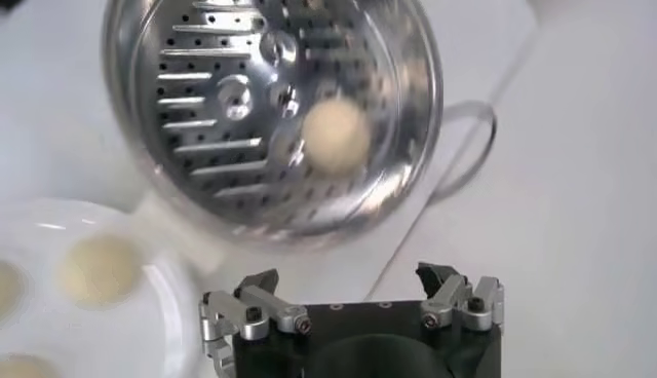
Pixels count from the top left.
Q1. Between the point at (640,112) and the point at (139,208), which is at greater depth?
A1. the point at (640,112)

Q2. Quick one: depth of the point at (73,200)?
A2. 16.0 inches

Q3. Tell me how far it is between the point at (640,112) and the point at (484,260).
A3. 20.7 inches

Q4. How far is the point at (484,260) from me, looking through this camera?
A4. 23.8 inches

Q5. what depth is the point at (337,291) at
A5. 20.4 inches

